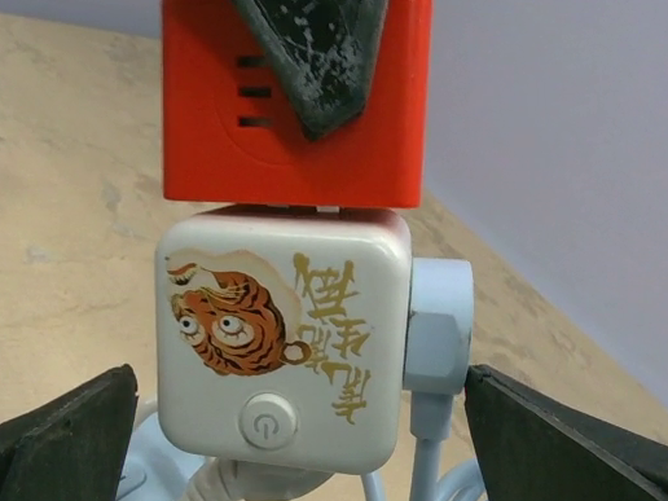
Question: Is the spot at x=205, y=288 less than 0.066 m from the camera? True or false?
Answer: False

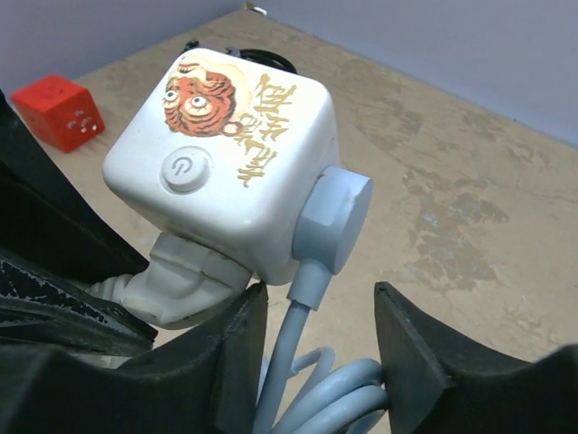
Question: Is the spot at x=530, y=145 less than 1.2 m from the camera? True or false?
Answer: True

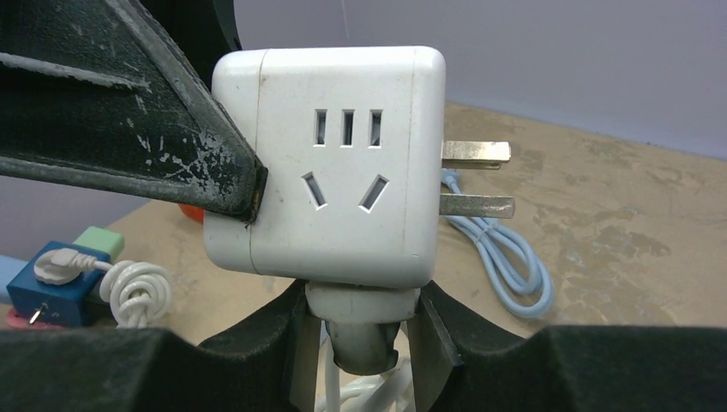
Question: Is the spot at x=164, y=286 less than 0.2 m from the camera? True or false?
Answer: False

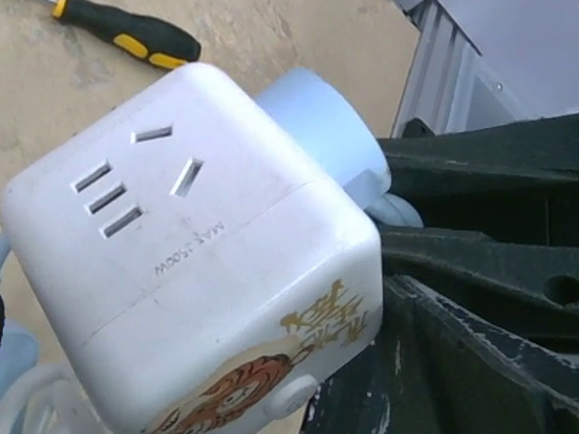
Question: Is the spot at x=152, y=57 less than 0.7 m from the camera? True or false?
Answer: True

